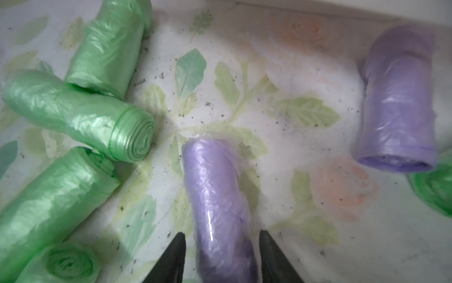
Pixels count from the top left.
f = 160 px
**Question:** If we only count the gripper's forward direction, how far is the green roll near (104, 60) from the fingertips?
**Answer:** About 0.073 meters.

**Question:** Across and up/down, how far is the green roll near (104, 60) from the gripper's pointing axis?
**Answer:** Left: 0.092 meters; up: 0.090 meters.

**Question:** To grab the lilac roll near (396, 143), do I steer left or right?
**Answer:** Right.

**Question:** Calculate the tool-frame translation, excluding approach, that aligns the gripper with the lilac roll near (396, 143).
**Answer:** Right: 0.108 meters; up: 0.046 meters.

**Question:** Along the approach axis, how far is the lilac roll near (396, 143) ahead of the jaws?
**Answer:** About 0.027 meters.

